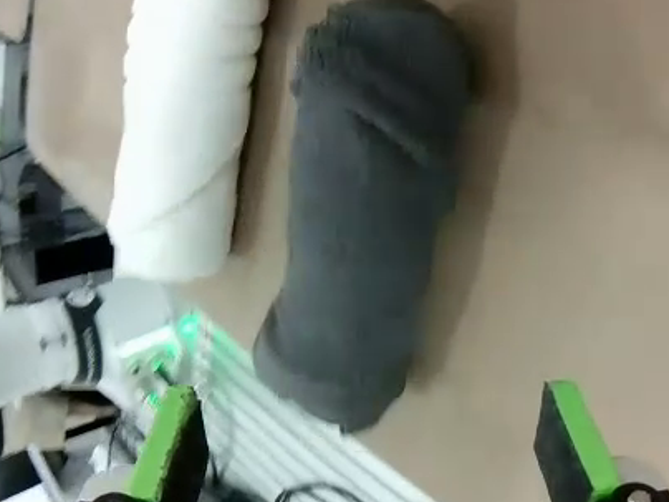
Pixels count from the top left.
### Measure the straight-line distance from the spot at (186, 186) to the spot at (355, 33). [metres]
0.175 m

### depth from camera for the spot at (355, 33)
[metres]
0.235 m

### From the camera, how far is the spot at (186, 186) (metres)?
0.369 m

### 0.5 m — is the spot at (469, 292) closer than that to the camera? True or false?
true

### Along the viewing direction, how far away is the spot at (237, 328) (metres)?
0.449 m

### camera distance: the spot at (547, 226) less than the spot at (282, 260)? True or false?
true

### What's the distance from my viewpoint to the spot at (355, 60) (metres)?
0.234 m

